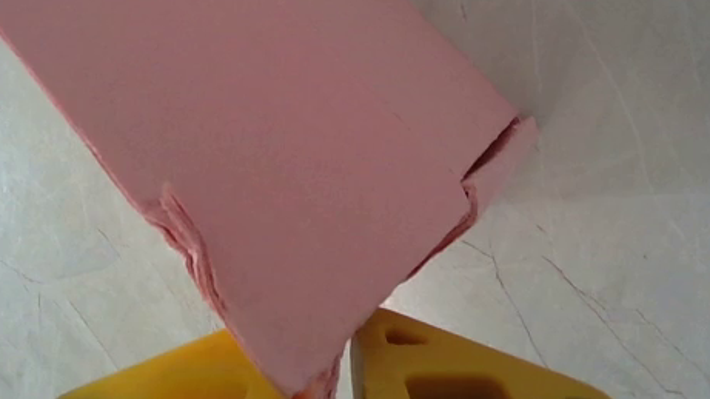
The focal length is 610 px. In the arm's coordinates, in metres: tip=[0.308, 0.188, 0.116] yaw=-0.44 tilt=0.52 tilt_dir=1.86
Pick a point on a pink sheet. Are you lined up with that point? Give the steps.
Pink sheet: at (270, 103)
Spot straight below the gripper: (443, 199)
Offset right in the image ≈ -0.005 m
Offset up in the image ≈ 0.037 m
Image right, in the arm's axes = (cos(yaw), sin(yaw)) = (cos(-0.44), sin(-0.44)) = (0.905, -0.426)
Image up, in the arm's axes = (-sin(yaw), cos(yaw)) = (0.426, 0.905)
Move = offset right * image right + offset up * image up = -0.005 * (0.905, -0.426) + 0.037 * (0.426, 0.905) = (0.011, 0.036) m
Goal = tip + move = (0.308, 0.188) + (0.011, 0.036) = (0.319, 0.224) m
Length of the move = sqrt(0.011^2 + 0.036^2) = 0.038 m
Lined up (within 0.02 m)? 0.038 >= 0.02, so no
